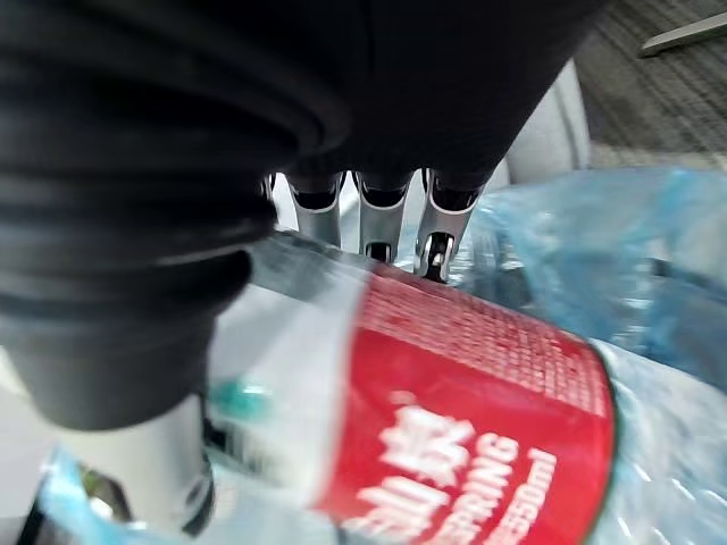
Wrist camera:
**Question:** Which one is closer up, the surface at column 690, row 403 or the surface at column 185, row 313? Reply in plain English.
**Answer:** In this photo, of the surface at column 690, row 403 and the surface at column 185, row 313, the one closer to the camera is the surface at column 185, row 313.

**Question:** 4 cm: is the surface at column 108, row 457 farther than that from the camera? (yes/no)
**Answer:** yes

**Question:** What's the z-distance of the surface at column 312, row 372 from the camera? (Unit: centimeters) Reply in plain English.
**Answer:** The scene depth at the surface at column 312, row 372 is 8.0 cm.

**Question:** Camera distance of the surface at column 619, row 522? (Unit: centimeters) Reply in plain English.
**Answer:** The distance between the camera and the surface at column 619, row 522 comes out to 8.0 cm.

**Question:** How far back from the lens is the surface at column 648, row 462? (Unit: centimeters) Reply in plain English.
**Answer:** Looking through the camera, the surface at column 648, row 462 is about 8.5 cm away.

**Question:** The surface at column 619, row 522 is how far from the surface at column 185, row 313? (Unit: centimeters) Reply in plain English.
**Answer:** The straight-line distance between the surface at column 185, row 313 and the surface at column 619, row 522 is 10.8 cm.

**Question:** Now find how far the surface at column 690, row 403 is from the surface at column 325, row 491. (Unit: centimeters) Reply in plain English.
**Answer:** A straight line from the surface at column 325, row 491 to the surface at column 690, row 403 would be 10.5 cm long.

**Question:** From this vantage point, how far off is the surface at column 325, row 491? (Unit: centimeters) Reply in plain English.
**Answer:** Seen from the camera, the surface at column 325, row 491 lies at a depth of 7.7 cm.

